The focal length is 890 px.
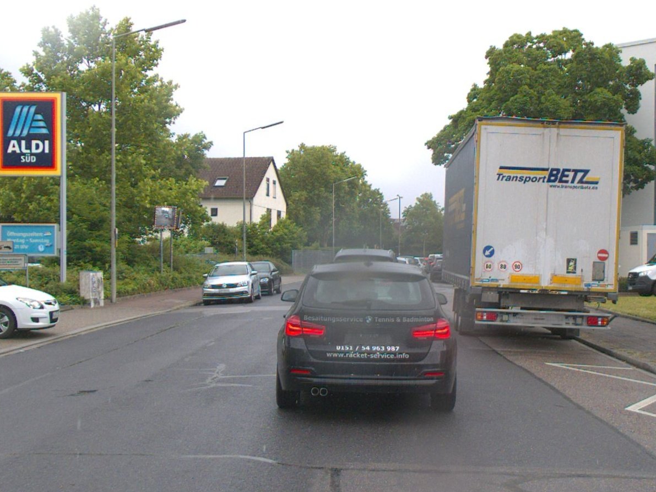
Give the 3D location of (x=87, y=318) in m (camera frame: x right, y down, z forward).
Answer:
(-6.38, 1.83, 23.85)

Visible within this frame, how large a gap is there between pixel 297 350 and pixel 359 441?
1030mm

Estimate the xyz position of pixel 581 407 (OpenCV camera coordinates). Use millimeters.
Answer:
(2690, 1643, 9355)

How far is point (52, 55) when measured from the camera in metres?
38.6

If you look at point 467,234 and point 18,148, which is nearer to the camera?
point 467,234

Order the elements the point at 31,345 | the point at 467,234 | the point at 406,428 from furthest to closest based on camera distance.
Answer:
the point at 31,345
the point at 467,234
the point at 406,428

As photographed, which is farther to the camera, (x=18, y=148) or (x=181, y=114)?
(x=181, y=114)

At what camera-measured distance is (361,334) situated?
8.03 m

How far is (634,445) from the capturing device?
7.45m

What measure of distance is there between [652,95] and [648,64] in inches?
65.8

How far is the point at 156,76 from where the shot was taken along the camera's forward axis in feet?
134

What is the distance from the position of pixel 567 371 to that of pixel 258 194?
67932mm

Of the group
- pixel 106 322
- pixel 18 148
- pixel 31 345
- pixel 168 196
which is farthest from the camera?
pixel 168 196

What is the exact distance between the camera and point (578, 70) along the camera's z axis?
44.7m

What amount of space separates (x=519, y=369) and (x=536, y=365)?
2.52 feet

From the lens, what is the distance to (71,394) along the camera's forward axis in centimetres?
1033

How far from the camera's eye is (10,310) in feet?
58.2

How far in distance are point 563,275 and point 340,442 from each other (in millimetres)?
8736

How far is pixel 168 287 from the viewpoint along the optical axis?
37121 millimetres

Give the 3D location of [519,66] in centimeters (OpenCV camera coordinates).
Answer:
(979, -873, 4527)

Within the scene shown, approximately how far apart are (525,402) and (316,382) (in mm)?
2813

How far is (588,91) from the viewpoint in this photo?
4785 cm

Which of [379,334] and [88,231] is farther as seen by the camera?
[88,231]
